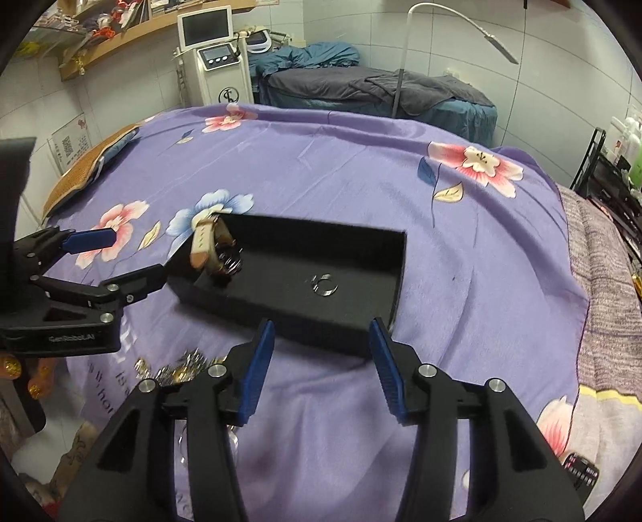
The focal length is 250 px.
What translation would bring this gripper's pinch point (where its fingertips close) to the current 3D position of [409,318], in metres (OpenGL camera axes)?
(0.067, -0.008, -0.046)

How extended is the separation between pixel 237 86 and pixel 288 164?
1.30m

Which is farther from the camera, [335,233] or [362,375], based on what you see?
[335,233]

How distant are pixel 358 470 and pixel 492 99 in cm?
149.2

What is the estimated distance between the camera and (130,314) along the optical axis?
7.82 inches

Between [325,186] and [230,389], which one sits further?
[325,186]

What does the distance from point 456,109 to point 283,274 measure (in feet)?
2.77

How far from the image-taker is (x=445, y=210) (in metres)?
0.26

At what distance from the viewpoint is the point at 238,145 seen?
455mm

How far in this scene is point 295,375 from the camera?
15.9cm

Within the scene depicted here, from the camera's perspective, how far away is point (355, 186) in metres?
0.32

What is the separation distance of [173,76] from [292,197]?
6.165 feet

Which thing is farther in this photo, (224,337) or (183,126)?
(183,126)

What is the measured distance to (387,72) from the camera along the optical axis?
1.22 meters

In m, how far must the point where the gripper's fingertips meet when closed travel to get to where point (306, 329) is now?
0.03

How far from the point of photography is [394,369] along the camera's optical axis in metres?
0.08

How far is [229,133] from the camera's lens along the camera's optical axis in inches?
20.05

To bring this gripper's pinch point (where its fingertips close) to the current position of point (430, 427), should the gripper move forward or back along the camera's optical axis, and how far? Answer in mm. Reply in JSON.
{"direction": "back", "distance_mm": 79}

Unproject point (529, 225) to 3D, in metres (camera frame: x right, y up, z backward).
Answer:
(0.250, 0.042, -0.214)

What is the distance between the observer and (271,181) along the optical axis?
1.142 feet

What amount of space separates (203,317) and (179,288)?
3.4 cm

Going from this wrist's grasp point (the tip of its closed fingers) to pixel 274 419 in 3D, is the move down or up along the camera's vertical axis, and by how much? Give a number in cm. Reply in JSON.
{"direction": "down", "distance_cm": 6.9}

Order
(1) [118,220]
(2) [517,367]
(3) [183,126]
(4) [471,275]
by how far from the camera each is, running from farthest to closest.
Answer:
(3) [183,126] → (1) [118,220] → (4) [471,275] → (2) [517,367]

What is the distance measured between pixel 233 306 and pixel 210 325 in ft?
0.16

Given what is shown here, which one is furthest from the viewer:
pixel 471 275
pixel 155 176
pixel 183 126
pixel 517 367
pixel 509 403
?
pixel 183 126

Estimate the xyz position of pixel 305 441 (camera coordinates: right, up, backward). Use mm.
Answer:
(-9, -113, -123)

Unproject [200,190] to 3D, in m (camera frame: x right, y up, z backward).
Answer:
(-0.194, 0.113, -0.355)
